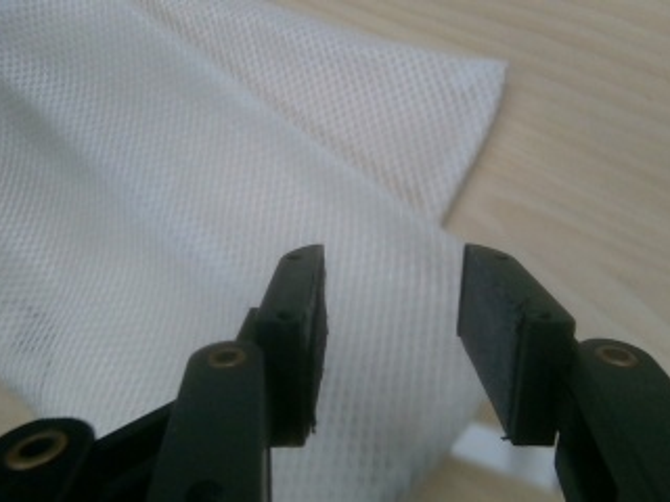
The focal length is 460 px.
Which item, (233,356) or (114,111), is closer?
(233,356)

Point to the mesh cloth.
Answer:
[170,210]

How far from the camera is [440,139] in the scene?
0.181 metres

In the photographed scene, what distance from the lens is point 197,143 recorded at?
21.3 centimetres

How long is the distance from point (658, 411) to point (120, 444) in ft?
0.234

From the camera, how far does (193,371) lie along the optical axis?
67 mm

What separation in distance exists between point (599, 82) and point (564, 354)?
0.140m

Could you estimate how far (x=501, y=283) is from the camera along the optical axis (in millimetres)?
83

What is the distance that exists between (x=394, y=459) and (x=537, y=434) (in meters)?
0.097

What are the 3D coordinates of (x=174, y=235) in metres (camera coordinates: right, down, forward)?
(-0.071, -0.007, 0.204)

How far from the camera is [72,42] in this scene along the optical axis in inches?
9.42

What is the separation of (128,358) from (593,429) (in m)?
0.189

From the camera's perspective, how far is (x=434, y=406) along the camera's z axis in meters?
0.160

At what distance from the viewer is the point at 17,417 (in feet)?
0.684

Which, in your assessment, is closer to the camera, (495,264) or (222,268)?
(495,264)

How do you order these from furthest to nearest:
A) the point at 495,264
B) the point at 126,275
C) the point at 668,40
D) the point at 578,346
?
the point at 126,275 → the point at 668,40 → the point at 495,264 → the point at 578,346

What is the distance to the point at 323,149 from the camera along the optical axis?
7.68 inches

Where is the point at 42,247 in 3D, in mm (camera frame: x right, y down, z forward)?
(-142, -2, 225)
